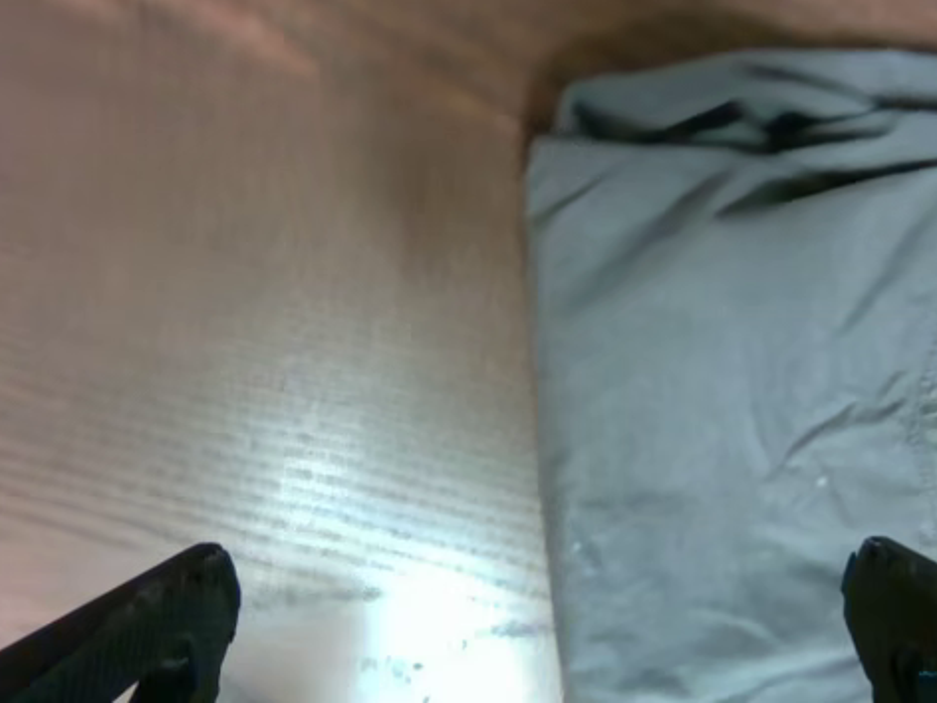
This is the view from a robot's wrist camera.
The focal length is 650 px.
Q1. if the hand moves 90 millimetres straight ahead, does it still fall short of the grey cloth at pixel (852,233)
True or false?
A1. True.

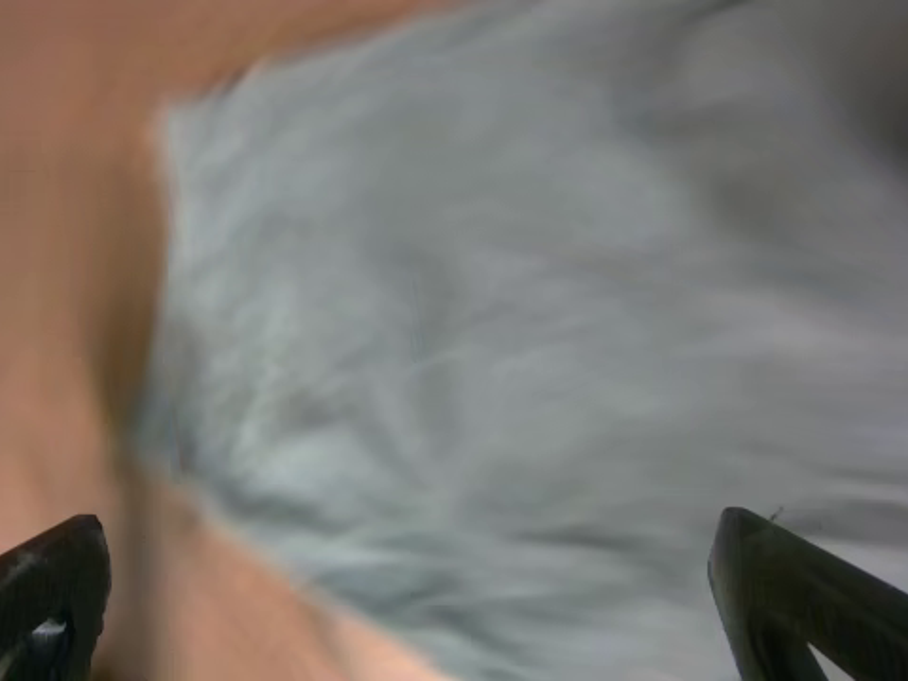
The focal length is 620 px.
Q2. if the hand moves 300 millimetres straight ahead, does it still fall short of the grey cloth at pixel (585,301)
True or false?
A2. False.

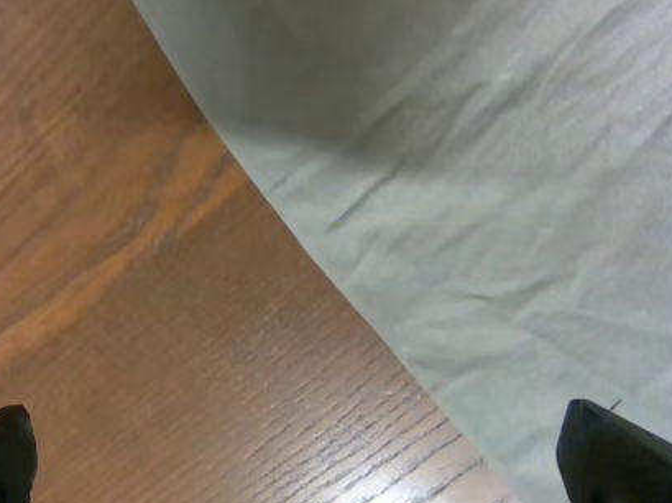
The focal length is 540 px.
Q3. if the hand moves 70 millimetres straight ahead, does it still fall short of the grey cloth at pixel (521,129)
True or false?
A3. True.

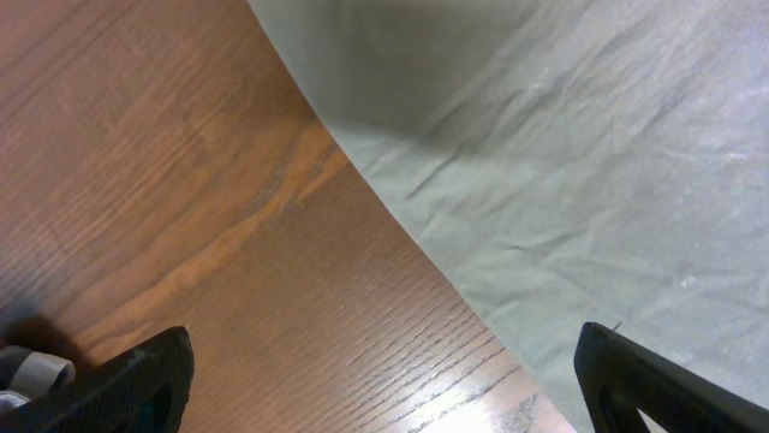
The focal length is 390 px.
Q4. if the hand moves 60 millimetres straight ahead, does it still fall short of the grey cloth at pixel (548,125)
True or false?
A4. True.

